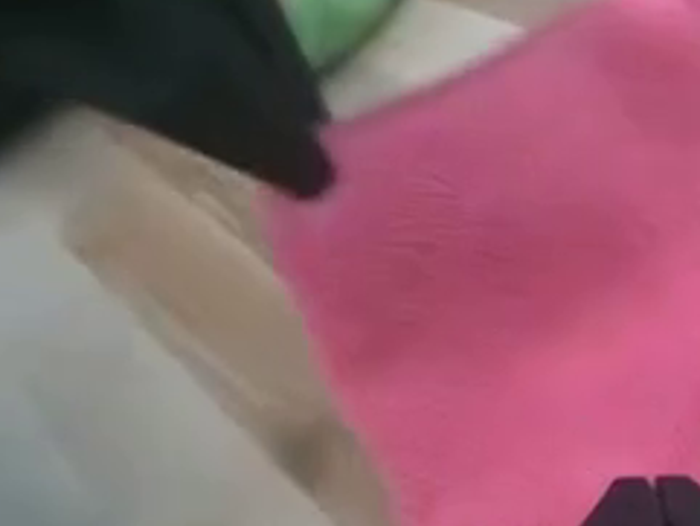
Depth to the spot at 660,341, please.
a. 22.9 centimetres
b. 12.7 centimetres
a
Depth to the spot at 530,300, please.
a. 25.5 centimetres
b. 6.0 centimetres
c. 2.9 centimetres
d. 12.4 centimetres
a
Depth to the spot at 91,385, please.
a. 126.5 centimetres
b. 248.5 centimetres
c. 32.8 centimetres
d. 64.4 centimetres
c
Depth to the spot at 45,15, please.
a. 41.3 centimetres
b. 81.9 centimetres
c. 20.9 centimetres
c
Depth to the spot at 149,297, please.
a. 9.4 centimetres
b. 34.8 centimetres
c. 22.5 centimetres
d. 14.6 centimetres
b
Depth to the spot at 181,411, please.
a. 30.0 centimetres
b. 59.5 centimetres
a
